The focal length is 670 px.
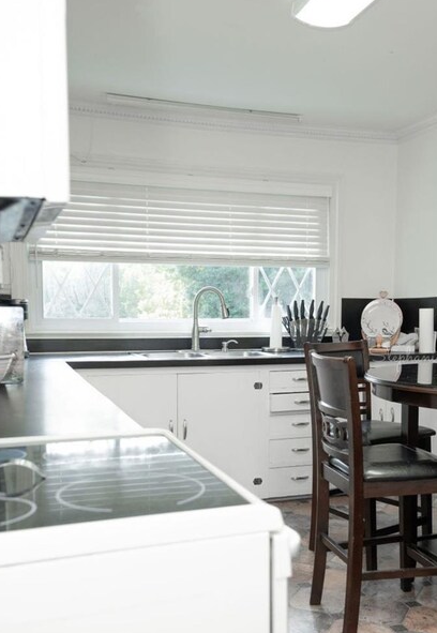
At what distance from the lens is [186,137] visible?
4.45 meters

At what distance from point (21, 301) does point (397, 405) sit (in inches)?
94.7

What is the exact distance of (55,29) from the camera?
102 cm

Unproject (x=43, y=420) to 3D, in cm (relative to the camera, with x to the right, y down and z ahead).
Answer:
(-47, 28, 180)

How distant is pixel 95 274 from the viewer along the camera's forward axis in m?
4.45

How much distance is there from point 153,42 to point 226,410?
1.98 meters

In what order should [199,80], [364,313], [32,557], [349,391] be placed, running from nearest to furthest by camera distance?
[32,557], [349,391], [199,80], [364,313]

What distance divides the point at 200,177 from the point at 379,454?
2524mm

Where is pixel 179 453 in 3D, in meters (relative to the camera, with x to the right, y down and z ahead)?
(-0.08, 0.28, 1.36)

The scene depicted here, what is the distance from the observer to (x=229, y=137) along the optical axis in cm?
453

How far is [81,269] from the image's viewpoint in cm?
442

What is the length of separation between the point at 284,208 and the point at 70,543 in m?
4.00

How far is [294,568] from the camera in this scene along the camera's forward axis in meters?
3.06

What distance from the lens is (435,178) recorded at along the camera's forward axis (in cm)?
444

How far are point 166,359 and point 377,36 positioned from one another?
1987 millimetres

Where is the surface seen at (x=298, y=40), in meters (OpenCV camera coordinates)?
(0.38, -1.29, 3.27)

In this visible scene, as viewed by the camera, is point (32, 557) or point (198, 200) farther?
point (198, 200)

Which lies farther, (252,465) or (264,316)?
(264,316)

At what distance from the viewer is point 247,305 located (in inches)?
187

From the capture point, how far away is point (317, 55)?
3.44m

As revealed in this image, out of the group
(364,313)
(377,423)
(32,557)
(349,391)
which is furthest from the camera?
(364,313)

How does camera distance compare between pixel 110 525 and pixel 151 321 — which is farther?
pixel 151 321

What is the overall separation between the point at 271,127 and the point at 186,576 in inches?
158
